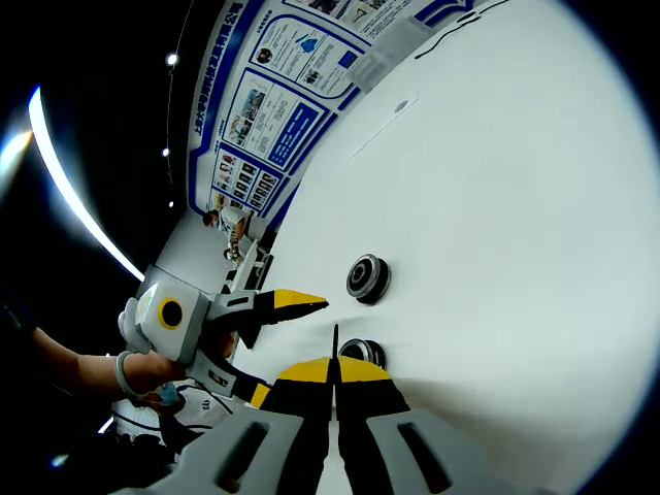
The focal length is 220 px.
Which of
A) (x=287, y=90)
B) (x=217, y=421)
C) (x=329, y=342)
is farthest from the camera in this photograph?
(x=287, y=90)

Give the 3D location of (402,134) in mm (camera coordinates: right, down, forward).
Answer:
(108, -190, 294)

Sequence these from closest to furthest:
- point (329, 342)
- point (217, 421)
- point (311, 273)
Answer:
point (329, 342), point (311, 273), point (217, 421)

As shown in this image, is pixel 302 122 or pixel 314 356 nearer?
pixel 314 356

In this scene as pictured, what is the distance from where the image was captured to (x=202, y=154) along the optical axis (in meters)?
2.546

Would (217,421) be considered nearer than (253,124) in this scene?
Yes

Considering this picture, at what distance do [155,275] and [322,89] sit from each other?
437.3cm

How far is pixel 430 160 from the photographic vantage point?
8.08 inches

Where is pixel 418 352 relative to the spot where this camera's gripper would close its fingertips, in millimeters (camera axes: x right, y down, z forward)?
(51, 2, 1)

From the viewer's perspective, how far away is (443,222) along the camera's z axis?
0.517 ft

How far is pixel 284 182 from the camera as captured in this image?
285.4cm

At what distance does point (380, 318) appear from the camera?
17.4 cm

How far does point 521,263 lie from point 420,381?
0.093 metres

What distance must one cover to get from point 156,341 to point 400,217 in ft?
0.858

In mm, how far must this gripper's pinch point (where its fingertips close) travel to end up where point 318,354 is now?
115

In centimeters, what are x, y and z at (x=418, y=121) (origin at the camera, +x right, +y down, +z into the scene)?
(12.8, -20.5, 27.0)

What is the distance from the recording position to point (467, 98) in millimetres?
180

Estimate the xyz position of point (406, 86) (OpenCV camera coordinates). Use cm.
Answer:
(17.8, -41.4, 39.3)

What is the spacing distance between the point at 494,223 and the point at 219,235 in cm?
466.7

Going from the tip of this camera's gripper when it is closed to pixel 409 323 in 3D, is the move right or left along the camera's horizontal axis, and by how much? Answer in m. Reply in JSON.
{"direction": "right", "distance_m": 0.050}

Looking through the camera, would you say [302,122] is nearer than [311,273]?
No

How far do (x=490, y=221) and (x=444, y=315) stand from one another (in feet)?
0.229

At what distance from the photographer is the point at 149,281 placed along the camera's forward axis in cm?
322.9

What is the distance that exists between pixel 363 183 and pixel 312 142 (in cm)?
225.0

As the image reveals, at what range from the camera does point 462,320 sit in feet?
0.360

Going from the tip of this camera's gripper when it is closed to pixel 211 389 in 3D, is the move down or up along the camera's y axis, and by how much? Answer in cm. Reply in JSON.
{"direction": "down", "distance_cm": 5.9}

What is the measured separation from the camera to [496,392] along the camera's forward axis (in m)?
0.069
